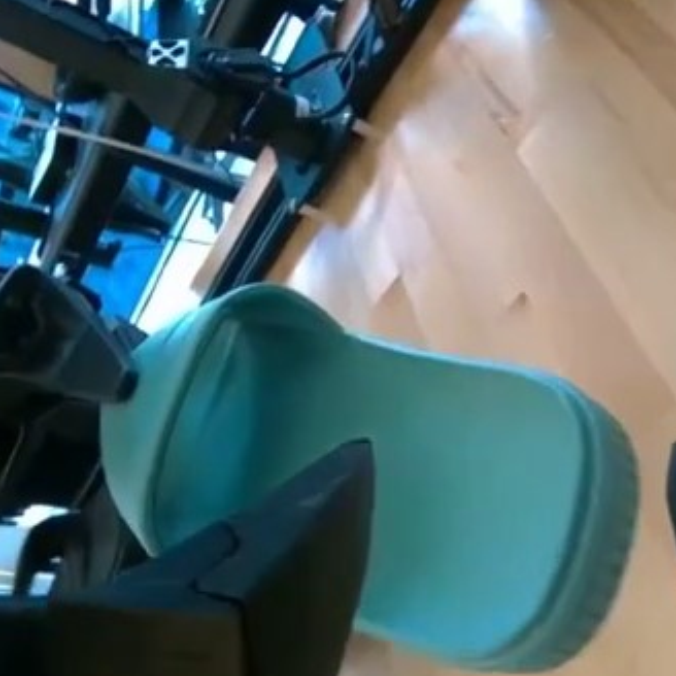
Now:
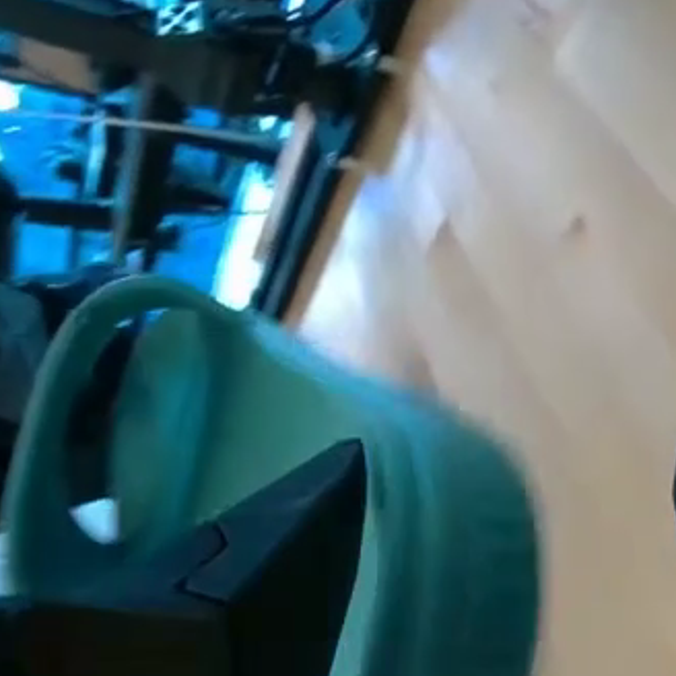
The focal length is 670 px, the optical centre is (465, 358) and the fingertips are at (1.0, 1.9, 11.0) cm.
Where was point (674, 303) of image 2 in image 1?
[601, 382]
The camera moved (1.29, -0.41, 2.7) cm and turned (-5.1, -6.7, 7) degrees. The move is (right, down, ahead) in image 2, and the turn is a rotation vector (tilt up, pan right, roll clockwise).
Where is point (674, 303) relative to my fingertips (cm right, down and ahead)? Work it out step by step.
In image 1: (601, 382)
Lens distortion: small
Corrected for the turn = (601, 382) rotated by (5.1, 6.7, -7) degrees = (683, 300)
Shift in x = 683 − 674 = 9 px, too small to triangulate
Estimated depth ≈ 33.7 cm
Right of the camera = (x − centre x) × depth / focal length = (674 − 465) × 33.7 / 670 = 10.5 cm
Down from the camera = (y − centre y) × depth / focal length = (303 − 358) × 33.7 / 670 = -2.8 cm
From the fingertips = (right, down, depth) − fingertips = (10.5, -2.8, 33.7) − (1.0, 1.9, 11.0) = (9.5, -4.7, 22.7) cm
Between the fingers? no
